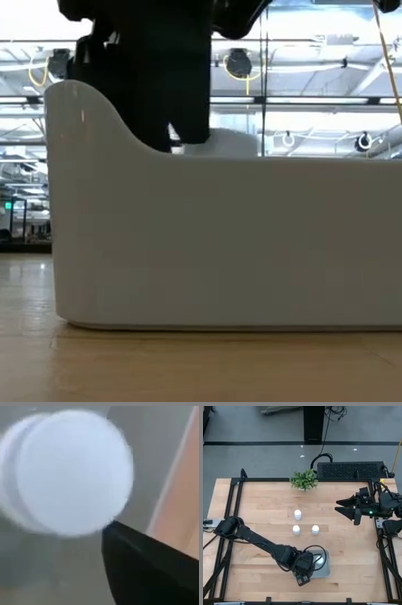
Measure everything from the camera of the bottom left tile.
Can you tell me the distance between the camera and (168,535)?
7.75 inches

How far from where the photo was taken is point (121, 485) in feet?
0.34

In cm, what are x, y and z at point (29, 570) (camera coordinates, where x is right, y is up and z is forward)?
(-3.3, -3.1, 17.0)

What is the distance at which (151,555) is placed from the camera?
3.39 inches

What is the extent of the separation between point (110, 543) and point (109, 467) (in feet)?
0.07

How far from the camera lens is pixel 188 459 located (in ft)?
0.63

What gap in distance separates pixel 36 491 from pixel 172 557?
0.115ft

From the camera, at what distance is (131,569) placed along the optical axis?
92 mm

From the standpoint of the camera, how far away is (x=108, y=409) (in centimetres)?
17.0

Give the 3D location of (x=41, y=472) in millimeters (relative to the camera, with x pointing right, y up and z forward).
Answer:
(-15, 9, 93)

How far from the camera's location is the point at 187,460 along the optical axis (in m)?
0.19

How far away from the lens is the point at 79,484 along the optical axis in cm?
9.8

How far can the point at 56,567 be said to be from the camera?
17.5cm

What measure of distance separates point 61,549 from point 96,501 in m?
0.08

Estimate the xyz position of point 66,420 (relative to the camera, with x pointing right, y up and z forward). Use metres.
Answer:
(-0.009, 0.022, 0.094)

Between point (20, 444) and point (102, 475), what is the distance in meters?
0.03
